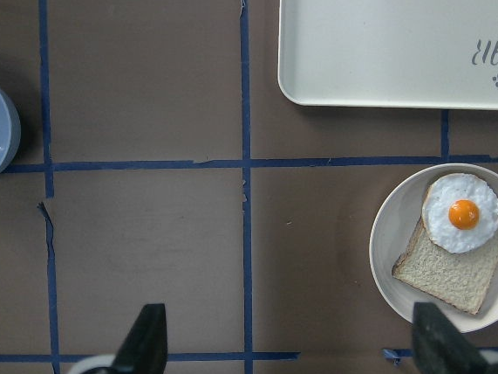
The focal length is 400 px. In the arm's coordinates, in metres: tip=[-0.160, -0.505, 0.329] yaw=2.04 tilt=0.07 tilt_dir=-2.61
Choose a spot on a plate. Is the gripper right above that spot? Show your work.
Plate: at (398, 215)
Spot straight below the gripper: (266, 205)
Gap right in the image ~ 0.159 m
Gap up in the image ~ -0.013 m
Image right, in the arm's axes = (cos(yaw), sin(yaw)) = (cos(2.04), sin(2.04)) = (-0.452, 0.892)
Image up, in the arm's axes = (-sin(yaw), cos(yaw)) = (-0.892, -0.452)
Move = gap right * image right + gap up * image up = 0.159 * (-0.452, 0.892) + (-0.013) * (-0.892, -0.452) = (-0.060, 0.148) m
Target = tip + move = (-0.160, -0.505) + (-0.060, 0.148) = (-0.220, -0.357) m
Distance to move = sqrt((-0.060)**2 + 0.148**2) = 0.160 m
Lined up (within 0.02 m)? 0.160 >= 0.02, so no
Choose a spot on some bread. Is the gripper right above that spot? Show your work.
Bread: at (454, 278)
Spot straight below the gripper: (266, 205)
Gap right in the image ~ 0.222 m
Gap up in the image ~ -0.087 m
Image right, in the arm's axes = (cos(yaw), sin(yaw)) = (cos(2.04), sin(2.04)) = (-0.452, 0.892)
Image up, in the arm's axes = (-sin(yaw), cos(yaw)) = (-0.892, -0.452)
Move = gap right * image right + gap up * image up = 0.222 * (-0.452, 0.892) + (-0.087) * (-0.892, -0.452) = (-0.023, 0.237) m
Target = tip + move = (-0.160, -0.505) + (-0.023, 0.237) = (-0.183, -0.268) m
Distance to move = sqrt((-0.023)**2 + 0.237**2) = 0.238 m
Lined up (within 0.02 m)? 0.238 >= 0.02, so no
